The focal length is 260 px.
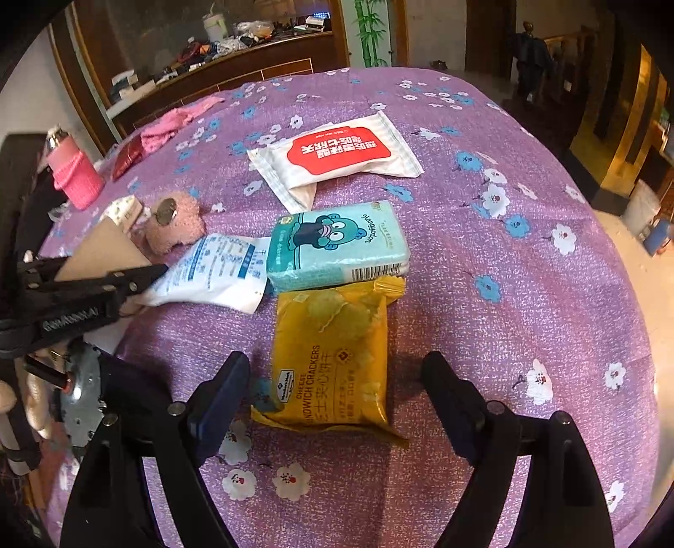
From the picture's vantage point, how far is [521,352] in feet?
0.354

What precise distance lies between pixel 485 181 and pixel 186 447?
233mm

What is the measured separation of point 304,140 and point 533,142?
0.274 metres

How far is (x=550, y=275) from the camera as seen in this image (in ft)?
0.414

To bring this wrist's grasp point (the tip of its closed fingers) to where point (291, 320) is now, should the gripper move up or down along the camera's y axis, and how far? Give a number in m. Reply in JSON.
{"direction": "up", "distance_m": 0.020}

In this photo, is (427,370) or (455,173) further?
(455,173)

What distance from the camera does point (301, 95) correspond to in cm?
34.1

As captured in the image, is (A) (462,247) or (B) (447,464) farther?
(A) (462,247)

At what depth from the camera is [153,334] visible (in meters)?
0.141

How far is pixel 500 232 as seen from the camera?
15.0cm

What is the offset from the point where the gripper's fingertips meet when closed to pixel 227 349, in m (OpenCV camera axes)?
(-0.062, 0.000, 0.004)

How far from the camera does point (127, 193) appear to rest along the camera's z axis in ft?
0.866

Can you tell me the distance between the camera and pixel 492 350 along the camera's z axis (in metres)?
0.112

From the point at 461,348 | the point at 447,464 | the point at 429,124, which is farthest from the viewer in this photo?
the point at 429,124

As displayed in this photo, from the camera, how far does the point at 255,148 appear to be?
0.844 ft

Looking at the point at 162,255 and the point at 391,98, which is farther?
the point at 391,98

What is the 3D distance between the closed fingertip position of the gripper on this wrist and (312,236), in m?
0.064

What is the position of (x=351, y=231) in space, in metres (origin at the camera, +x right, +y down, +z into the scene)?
(0.008, -0.028, 0.137)

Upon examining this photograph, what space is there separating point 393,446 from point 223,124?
1.417ft

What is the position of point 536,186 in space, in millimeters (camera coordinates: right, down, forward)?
(174, -84, 163)

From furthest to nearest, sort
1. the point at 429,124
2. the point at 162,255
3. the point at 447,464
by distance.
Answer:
the point at 429,124
the point at 162,255
the point at 447,464

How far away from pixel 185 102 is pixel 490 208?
4.170 feet

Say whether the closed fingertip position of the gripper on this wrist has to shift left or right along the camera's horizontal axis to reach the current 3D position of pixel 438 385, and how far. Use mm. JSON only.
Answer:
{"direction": "right", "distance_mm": 37}

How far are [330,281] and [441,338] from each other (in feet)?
0.209

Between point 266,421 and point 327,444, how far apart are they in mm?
31

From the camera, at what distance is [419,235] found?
0.154 meters

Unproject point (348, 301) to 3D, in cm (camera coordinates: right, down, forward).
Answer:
(0.5, 0.8, 11.6)
